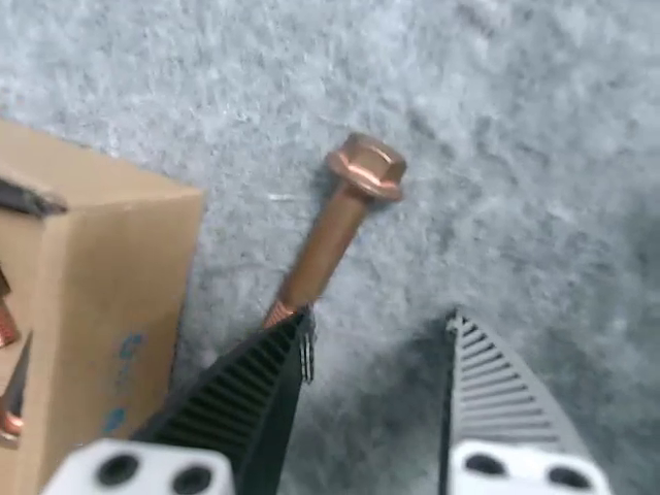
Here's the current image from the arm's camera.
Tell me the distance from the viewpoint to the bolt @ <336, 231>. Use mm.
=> 115 millimeters
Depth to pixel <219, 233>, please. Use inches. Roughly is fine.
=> 5 inches
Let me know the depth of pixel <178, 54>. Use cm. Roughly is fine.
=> 13 centimeters
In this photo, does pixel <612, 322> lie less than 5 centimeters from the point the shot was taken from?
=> Nope
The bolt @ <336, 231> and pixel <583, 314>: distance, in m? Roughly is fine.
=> 0.06 meters
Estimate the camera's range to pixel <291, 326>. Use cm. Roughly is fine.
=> 11 centimeters
